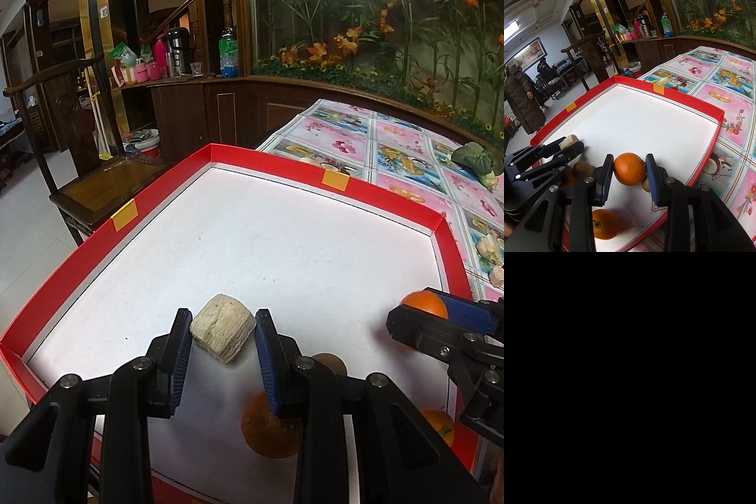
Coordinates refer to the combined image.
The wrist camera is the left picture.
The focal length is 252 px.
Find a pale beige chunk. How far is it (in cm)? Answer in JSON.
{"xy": [222, 328], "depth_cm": 10.5}
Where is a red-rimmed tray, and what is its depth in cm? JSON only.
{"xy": [161, 195], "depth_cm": 20.5}
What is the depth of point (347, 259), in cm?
17.4
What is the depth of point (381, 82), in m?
0.902
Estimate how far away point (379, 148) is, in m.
0.356
